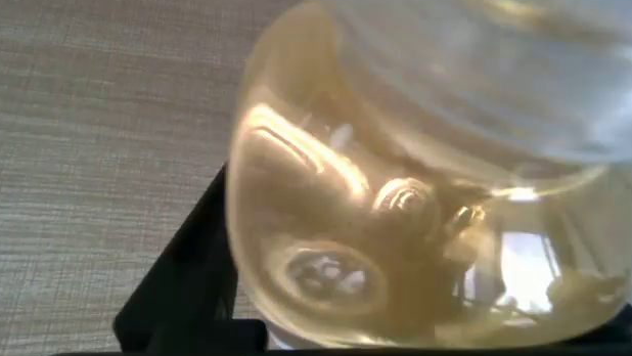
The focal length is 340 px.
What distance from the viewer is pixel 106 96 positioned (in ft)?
0.644

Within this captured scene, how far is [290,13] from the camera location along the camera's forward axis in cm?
24.9

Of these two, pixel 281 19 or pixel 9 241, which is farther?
pixel 281 19

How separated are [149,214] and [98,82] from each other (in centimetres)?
9.0

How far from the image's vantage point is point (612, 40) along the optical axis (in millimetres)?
280

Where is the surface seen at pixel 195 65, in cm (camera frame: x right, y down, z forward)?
(-7.9, -7.4, 21.9)

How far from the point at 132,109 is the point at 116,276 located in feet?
0.315

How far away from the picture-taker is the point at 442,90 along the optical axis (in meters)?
0.248

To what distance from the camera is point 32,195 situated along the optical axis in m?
0.167

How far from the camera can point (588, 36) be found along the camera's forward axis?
283mm

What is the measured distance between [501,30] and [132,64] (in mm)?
285

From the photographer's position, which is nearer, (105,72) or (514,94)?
(105,72)

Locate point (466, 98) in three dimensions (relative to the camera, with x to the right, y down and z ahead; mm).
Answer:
(113, -60, 247)

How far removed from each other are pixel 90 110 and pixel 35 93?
0.031 m

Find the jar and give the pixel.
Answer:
[422, 197]

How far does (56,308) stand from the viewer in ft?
0.498

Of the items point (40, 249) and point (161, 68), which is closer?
point (40, 249)

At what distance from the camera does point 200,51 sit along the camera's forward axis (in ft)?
0.735
